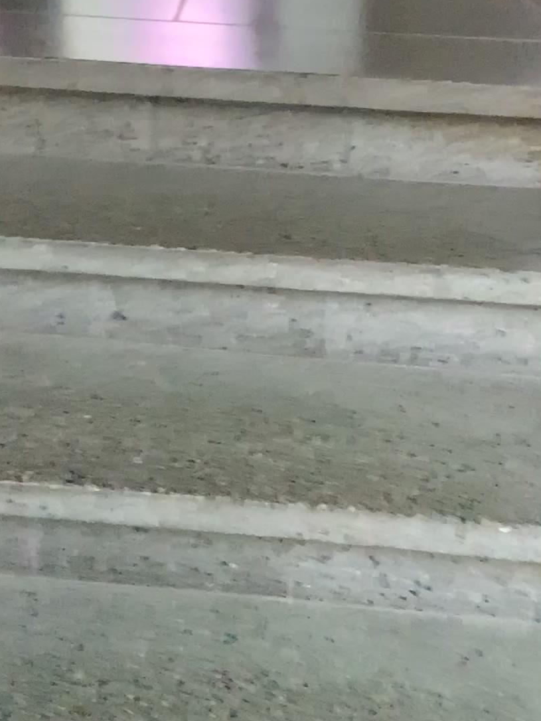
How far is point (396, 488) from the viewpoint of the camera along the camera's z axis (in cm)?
119

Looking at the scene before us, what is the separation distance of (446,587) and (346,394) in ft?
0.91

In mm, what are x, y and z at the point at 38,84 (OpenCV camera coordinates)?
(-361, -428, 1643)

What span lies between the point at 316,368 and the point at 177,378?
185mm

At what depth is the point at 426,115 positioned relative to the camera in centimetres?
156

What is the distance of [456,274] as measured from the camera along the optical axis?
4.43 ft

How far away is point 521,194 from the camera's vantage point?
5.06 ft

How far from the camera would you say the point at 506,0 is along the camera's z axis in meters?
2.20

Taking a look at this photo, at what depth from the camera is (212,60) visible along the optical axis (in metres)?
1.62

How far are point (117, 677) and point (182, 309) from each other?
0.49 meters

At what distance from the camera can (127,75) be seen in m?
1.60

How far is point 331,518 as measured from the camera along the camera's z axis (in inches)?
46.4

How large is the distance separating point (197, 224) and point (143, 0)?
0.87m

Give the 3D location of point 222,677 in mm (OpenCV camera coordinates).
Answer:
(-50, 334, 1172)

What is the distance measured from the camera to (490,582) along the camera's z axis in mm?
1227

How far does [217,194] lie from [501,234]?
427 mm

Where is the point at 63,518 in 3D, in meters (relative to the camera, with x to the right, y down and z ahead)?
(-0.23, 0.18, 1.24)
